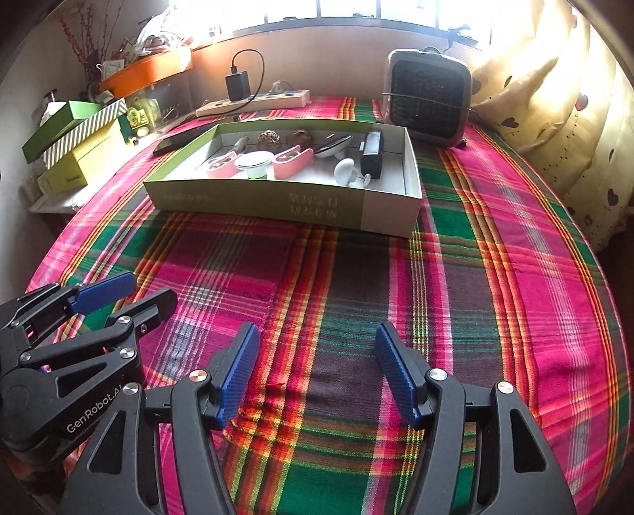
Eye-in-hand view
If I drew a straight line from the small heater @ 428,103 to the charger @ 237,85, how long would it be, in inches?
15.4
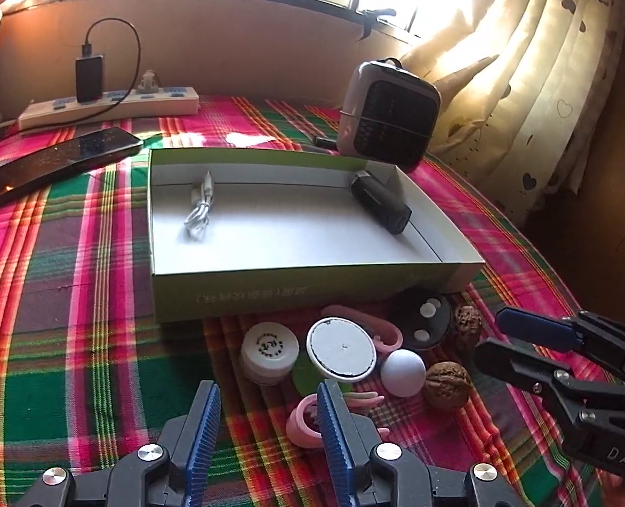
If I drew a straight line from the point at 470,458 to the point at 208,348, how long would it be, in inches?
6.4
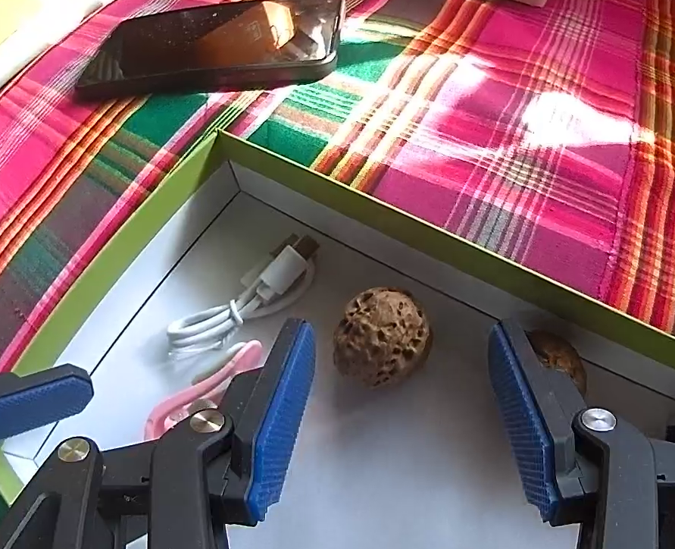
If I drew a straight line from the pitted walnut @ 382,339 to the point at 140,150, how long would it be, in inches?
6.2
